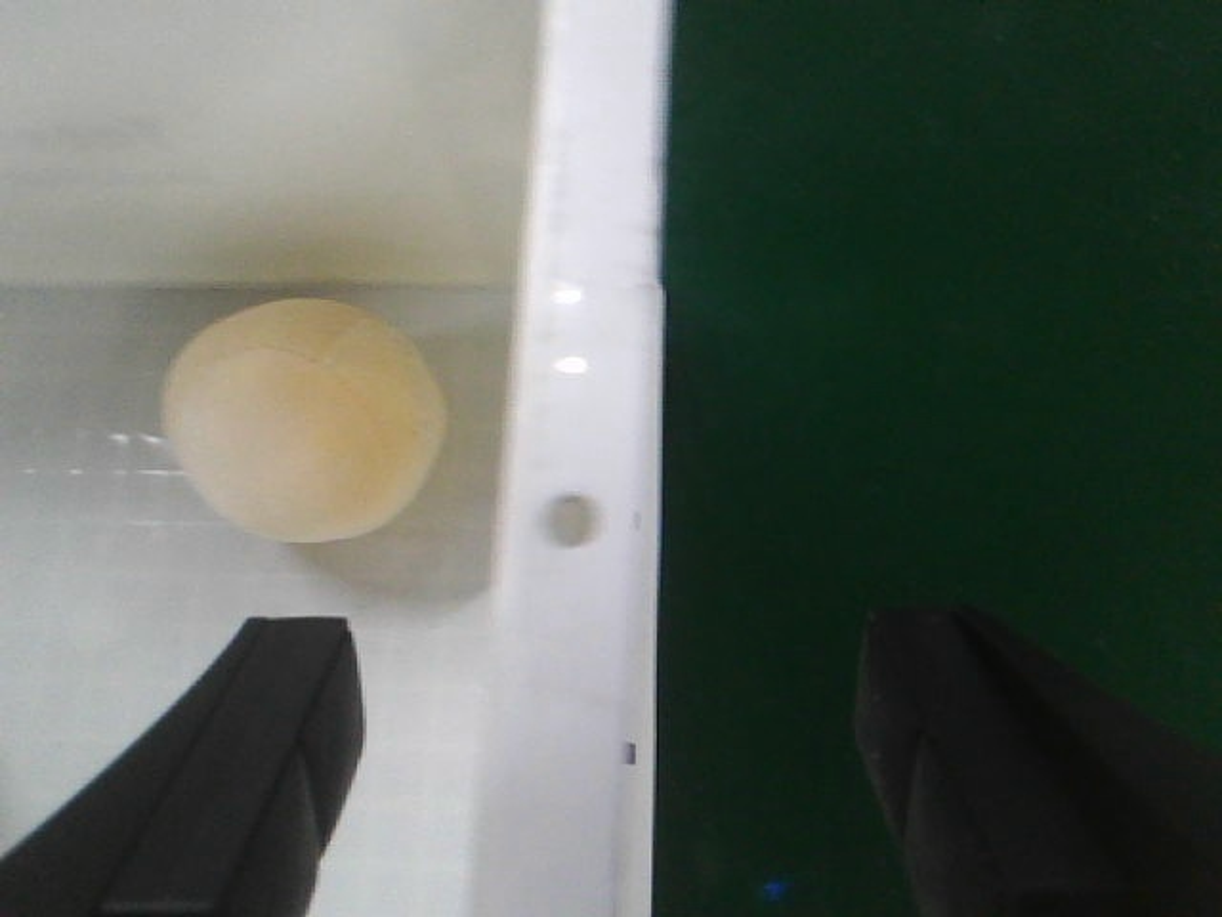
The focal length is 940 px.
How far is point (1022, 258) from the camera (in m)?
0.363
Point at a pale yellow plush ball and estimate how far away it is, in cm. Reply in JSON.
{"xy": [302, 411], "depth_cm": 27.0}
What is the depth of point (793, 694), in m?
0.307
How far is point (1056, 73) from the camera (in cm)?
37.4
